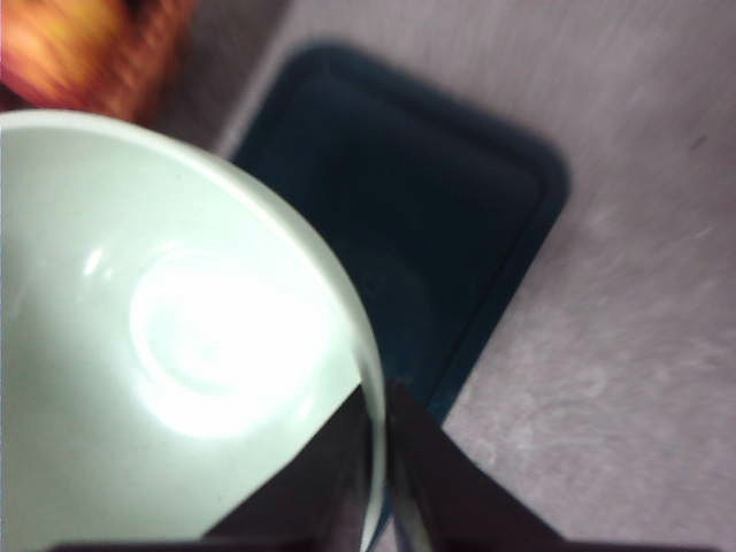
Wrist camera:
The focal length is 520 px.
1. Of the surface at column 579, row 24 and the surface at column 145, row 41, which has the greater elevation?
the surface at column 145, row 41
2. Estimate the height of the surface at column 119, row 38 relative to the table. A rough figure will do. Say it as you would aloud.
four centimetres
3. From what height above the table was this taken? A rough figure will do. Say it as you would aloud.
twenty-six centimetres
